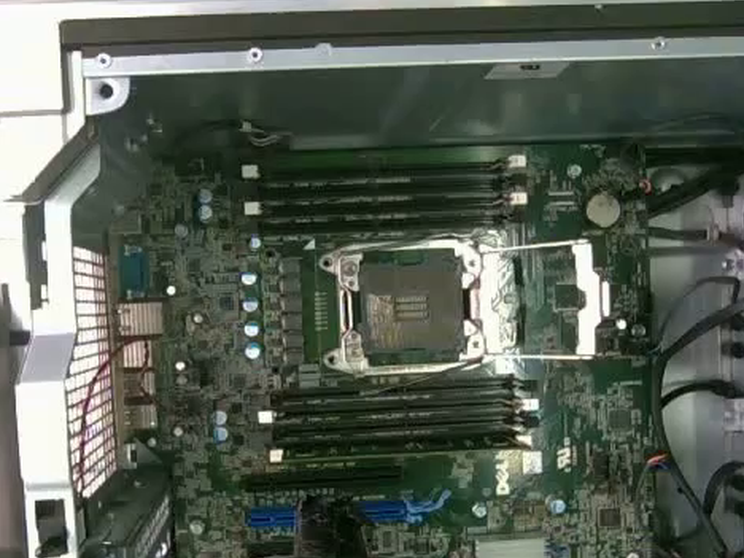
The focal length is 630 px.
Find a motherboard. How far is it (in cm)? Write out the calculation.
Location: (403, 331)
Edges: (122, 353), (645, 382)
Span in pixels = sqrt((645 - 122)**2 + (382 - 353)**2) = 524 px
True span ~ 30.0 cm
Distance from the camera = focal length * true span / span in pixels = 630 * 30.0 / 524 = 36.1 cm
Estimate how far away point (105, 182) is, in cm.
25.4
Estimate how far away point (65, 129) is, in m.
0.207
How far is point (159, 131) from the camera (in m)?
0.283
